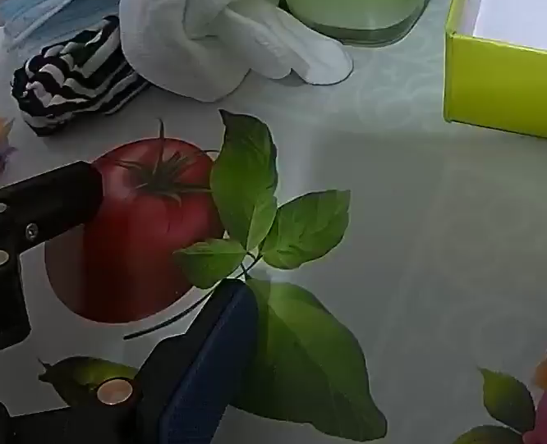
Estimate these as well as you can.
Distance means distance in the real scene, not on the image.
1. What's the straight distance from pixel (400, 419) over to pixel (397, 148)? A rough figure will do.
0.08 meters.
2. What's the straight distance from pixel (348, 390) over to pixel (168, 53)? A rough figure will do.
0.11 meters.
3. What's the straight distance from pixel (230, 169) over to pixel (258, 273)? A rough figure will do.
0.04 meters.
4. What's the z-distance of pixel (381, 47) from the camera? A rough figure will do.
0.17 meters.
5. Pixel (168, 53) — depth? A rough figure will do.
0.15 meters.
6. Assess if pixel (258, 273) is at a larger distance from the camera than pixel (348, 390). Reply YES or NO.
YES.
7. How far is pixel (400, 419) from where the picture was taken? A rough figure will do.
0.11 meters.
